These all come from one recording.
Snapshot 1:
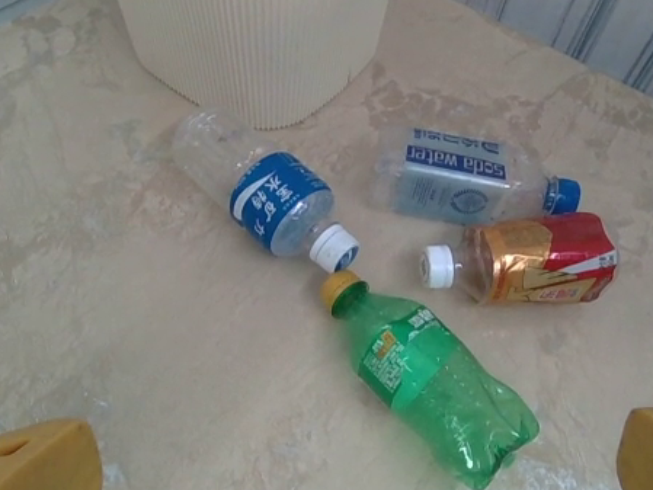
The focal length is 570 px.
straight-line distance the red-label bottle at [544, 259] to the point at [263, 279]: 198mm
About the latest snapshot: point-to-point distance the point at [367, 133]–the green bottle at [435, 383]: 257mm
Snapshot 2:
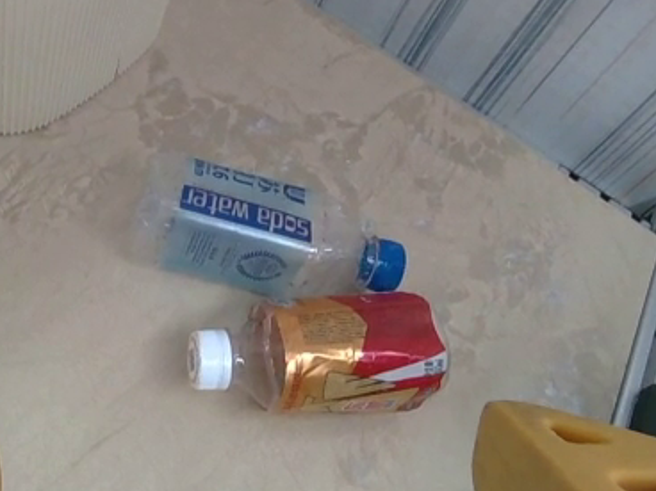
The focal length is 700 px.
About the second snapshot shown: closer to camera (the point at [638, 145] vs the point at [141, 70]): the point at [141, 70]
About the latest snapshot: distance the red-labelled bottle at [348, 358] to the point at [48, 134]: 237mm
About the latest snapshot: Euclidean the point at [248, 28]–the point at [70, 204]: 230mm
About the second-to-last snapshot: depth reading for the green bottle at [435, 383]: 326mm
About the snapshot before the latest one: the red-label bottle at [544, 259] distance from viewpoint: 377mm
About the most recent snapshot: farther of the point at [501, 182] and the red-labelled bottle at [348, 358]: the point at [501, 182]
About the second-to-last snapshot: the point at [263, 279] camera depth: 420mm
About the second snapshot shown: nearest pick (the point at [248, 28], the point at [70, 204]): the point at [70, 204]
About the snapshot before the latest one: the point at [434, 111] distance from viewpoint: 529mm
